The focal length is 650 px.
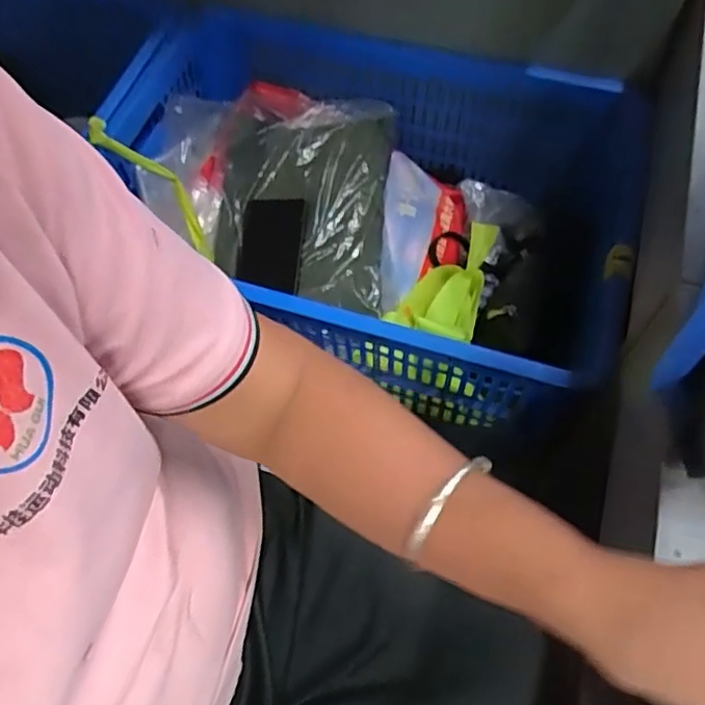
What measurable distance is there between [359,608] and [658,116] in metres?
0.669

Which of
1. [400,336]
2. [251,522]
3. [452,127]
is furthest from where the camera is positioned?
[452,127]

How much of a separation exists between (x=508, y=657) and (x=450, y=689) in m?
0.048

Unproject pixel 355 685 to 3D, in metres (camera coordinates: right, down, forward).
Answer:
(0.002, 0.243, 0.472)

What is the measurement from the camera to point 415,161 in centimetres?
92.2

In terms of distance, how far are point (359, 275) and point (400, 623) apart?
43.4 centimetres

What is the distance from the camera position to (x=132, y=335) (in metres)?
0.271

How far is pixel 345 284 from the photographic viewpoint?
786 mm

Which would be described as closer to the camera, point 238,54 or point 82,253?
point 82,253

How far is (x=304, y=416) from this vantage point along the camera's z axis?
1.169ft

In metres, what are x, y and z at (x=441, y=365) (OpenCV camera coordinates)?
(0.091, 0.013, 0.661)

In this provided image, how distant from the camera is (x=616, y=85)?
0.766 meters

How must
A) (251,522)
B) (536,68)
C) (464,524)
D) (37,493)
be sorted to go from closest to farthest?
(37,493)
(464,524)
(251,522)
(536,68)

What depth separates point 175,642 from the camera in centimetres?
34.7

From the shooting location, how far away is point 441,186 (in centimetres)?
91.1

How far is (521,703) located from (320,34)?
73.5cm

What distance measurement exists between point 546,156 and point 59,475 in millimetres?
795

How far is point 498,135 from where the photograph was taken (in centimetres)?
86.4

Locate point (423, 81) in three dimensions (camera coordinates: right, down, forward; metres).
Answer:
(0.092, -0.350, 0.835)

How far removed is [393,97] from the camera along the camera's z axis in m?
0.853

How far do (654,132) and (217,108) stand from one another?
1.881 feet

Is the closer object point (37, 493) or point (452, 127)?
point (37, 493)

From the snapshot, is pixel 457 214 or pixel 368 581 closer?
pixel 368 581
